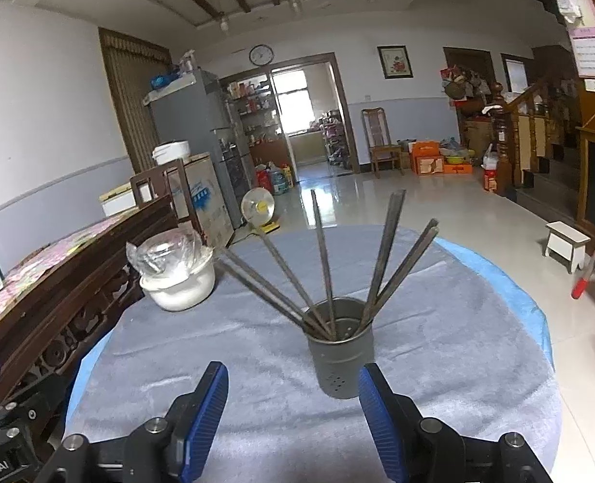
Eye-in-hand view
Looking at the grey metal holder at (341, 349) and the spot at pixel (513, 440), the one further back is the grey metal holder at (341, 349).
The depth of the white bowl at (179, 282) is 0.56 m.
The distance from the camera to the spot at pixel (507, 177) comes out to 2.52 m.
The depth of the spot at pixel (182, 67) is 2.52 m.
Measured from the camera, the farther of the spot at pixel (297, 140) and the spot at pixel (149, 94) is the spot at pixel (297, 140).
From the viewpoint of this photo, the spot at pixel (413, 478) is 0.06 m away.
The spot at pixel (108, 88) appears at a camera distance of 2.02 m.
